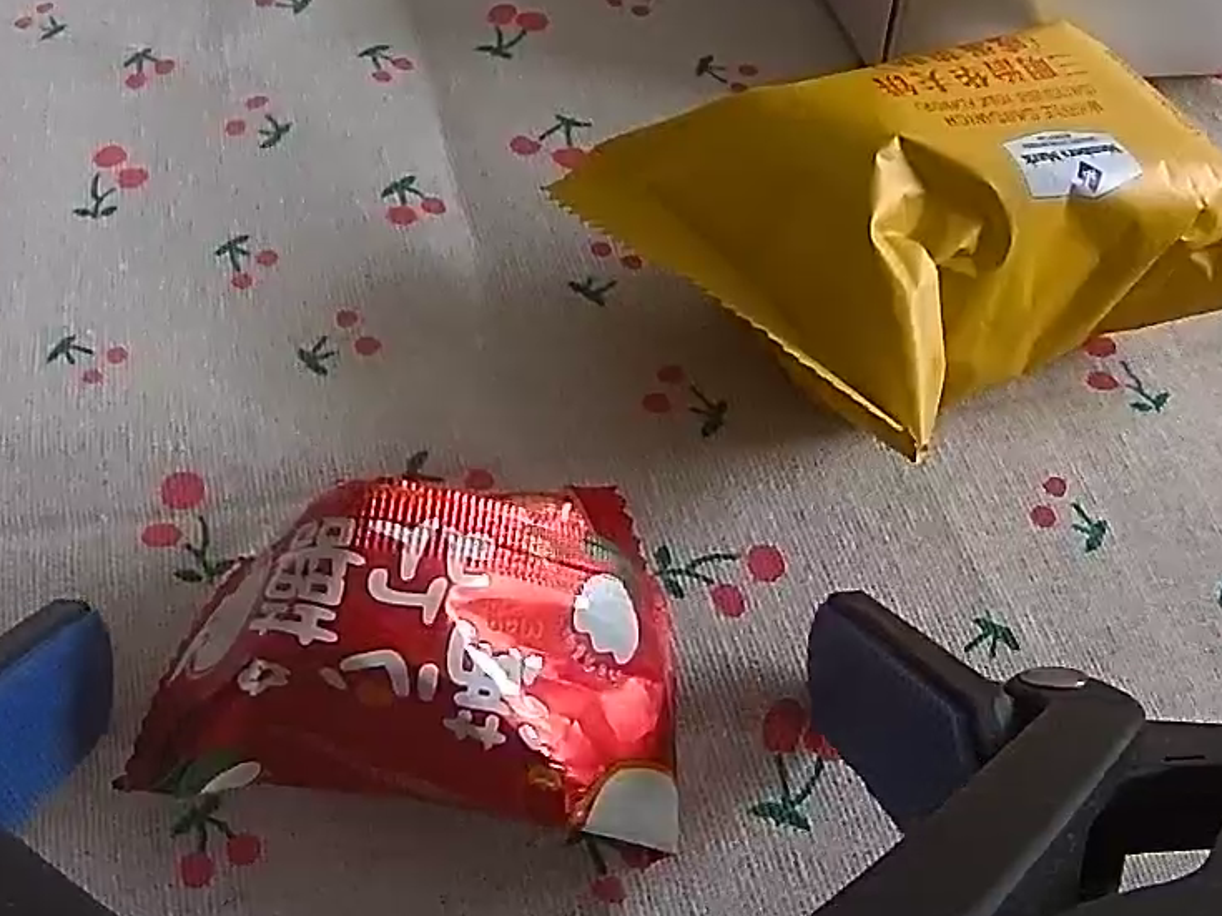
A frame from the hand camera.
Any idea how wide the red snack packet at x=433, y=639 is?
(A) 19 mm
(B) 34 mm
(B) 34 mm
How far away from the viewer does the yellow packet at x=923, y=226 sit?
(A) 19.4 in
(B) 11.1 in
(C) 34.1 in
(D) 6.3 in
(D) 6.3 in
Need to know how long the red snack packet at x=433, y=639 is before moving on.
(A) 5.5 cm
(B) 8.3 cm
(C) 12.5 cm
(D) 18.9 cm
(A) 5.5 cm
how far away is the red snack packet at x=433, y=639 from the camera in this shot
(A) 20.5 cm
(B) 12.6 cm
(B) 12.6 cm
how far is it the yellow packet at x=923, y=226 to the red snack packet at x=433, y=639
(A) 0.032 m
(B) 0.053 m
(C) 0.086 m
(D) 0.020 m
(C) 0.086 m
